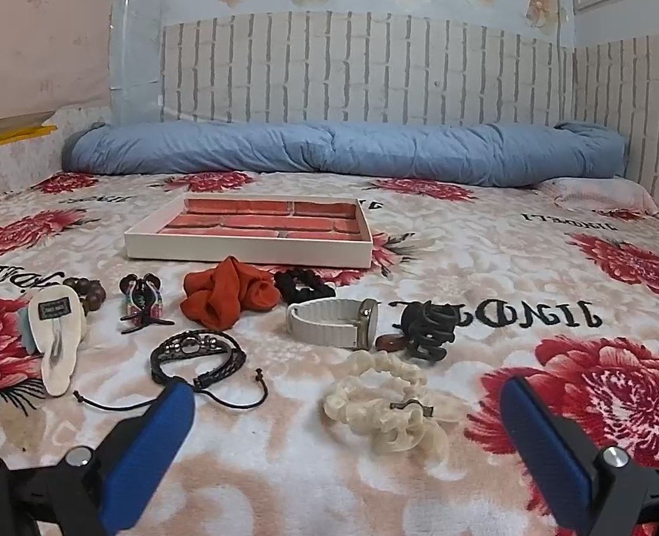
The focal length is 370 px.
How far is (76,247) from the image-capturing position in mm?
487

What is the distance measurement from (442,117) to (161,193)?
1.13 meters

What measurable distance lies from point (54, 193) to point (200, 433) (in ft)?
3.63

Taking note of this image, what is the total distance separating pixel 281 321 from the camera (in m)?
0.34

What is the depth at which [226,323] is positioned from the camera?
12.25 inches

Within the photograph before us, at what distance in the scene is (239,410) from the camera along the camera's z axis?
21.4 cm

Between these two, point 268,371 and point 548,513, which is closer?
point 548,513

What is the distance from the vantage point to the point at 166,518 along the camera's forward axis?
0.14 meters

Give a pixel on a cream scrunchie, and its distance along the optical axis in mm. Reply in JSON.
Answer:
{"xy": [386, 407], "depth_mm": 205}

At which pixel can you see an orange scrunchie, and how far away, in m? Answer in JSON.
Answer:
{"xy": [230, 293], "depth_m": 0.313}

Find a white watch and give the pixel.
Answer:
(329, 320)

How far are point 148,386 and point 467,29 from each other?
161.9 centimetres

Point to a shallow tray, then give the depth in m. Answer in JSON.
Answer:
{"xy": [248, 250], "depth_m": 0.449}

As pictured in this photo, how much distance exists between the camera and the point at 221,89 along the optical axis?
4.585 ft

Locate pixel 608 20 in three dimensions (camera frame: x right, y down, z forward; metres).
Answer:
(1.081, -0.986, 0.888)

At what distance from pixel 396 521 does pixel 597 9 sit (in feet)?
5.87

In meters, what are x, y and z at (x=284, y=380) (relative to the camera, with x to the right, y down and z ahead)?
(-0.031, 0.077, 0.246)

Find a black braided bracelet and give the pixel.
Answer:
(196,350)

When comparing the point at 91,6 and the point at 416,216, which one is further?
the point at 91,6

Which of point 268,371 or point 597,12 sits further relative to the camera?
point 597,12

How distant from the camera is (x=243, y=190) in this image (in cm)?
86.1

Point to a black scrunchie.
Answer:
(305, 284)

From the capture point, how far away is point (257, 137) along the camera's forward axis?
3.530ft
